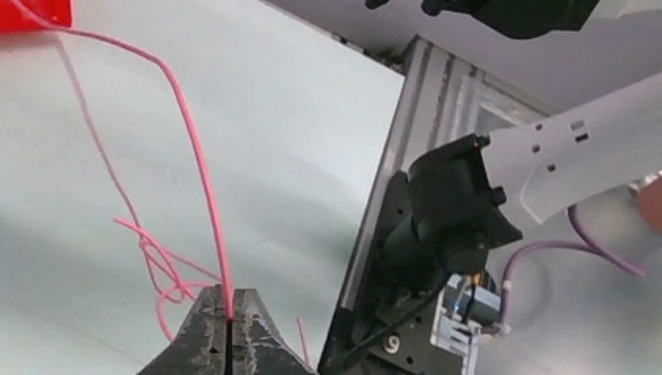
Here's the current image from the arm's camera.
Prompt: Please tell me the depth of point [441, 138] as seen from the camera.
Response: about 742 millimetres

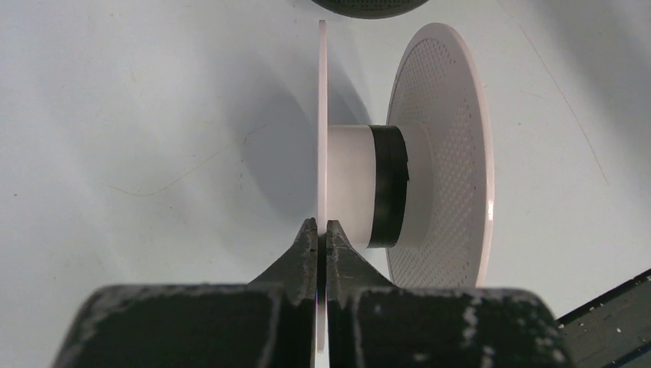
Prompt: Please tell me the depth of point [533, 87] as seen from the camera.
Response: about 332 millimetres

